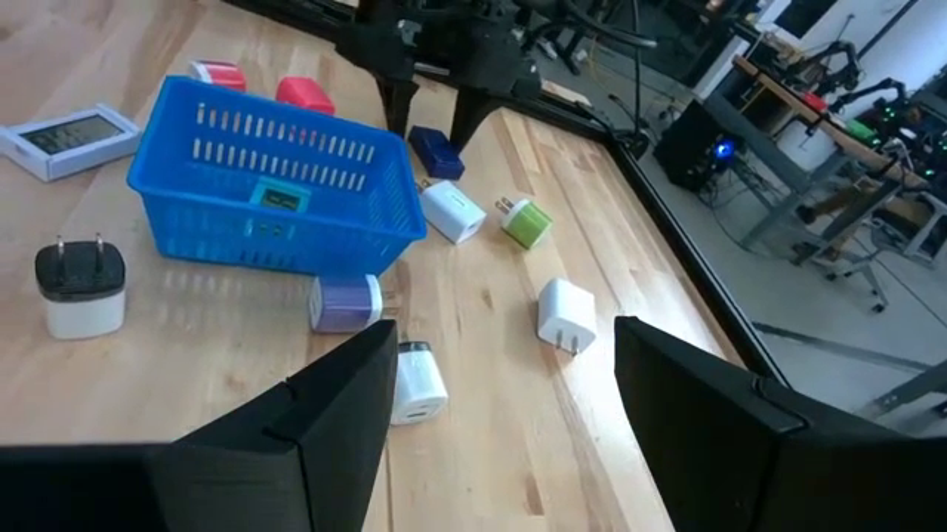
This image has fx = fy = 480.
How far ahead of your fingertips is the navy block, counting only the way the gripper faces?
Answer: About 36.7 centimeters along the axis.
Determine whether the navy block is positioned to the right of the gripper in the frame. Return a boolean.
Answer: false
